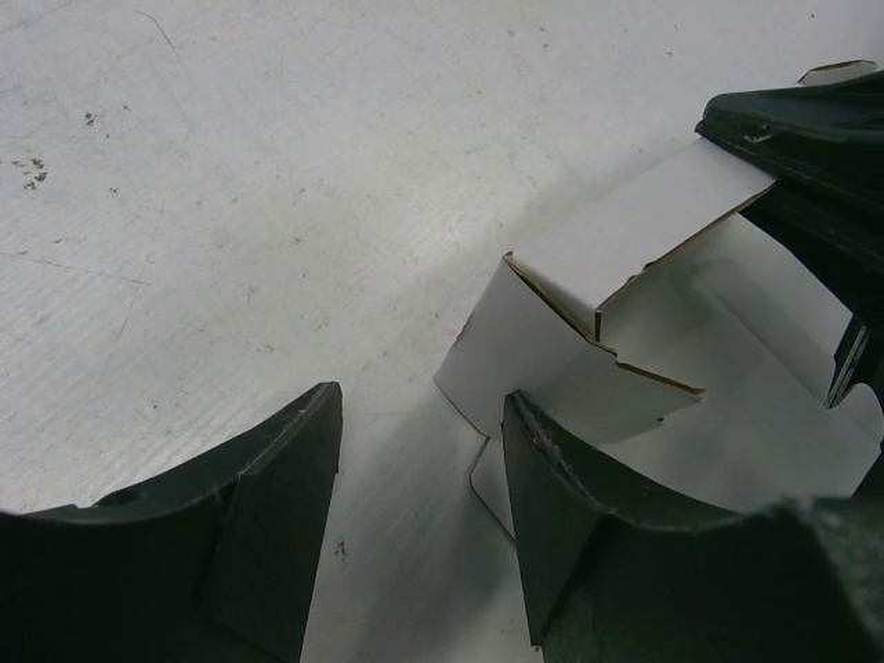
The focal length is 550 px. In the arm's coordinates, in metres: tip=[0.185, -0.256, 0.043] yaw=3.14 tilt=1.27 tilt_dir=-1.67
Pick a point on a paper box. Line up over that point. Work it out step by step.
Paper box: pixel (677, 339)
Where the gripper would land: (398, 423)
Offset right in the image ~ 0.112 m
Offset up in the image ~ 0.041 m
Image right, in the arm's axes = (cos(yaw), sin(yaw)) = (cos(3.14), sin(3.14)) = (-1.000, 0.002)
Image up, in the arm's axes = (-sin(yaw), cos(yaw)) = (-0.002, -1.000)
Move = offset right * image right + offset up * image up = 0.112 * (-1.000, 0.002) + 0.041 * (-0.002, -1.000) = (-0.112, -0.041) m
New position = tip + move = (0.185, -0.256) + (-0.112, -0.041) = (0.073, -0.297) m
Distance to move = sqrt((-0.112)**2 + (-0.041)**2) = 0.119 m
Lined up to begin with (within 0.02 m)? 0.119 >= 0.02, so no
